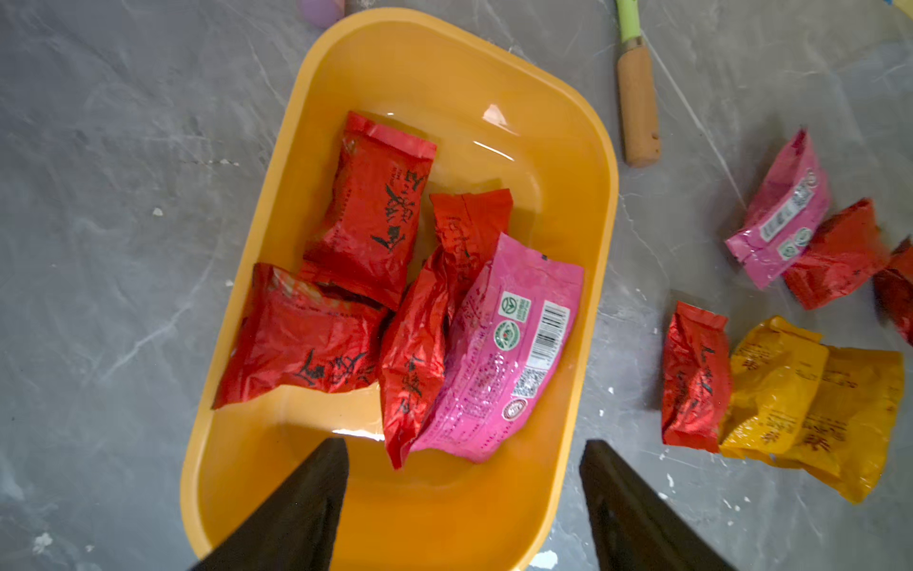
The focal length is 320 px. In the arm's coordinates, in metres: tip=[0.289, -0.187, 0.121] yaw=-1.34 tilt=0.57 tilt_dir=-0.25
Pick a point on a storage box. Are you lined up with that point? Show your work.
Storage box: at (434, 58)
Where the gripper would land: (423, 393)
Offset right in the image ≈ 0.007 m
Offset up in the image ≈ 0.158 m
Image right, in the arm's axes = (cos(yaw), sin(yaw)) = (cos(-1.34), sin(-1.34)) = (0.229, -0.973)
Image up, in the arm's axes = (-sin(yaw), cos(yaw)) = (0.973, 0.229)
Move = offset right · image right + offset up · image up = 0.007 · (0.229, -0.973) + 0.158 · (0.973, 0.229) = (0.155, 0.029) m
Goal = tip + move = (0.289, -0.187) + (0.155, 0.029) = (0.444, -0.158) m
Length of the move = √(0.155² + 0.029²) = 0.158 m
Lined up (within 0.02 m)? 0.158 ≥ 0.02, so no
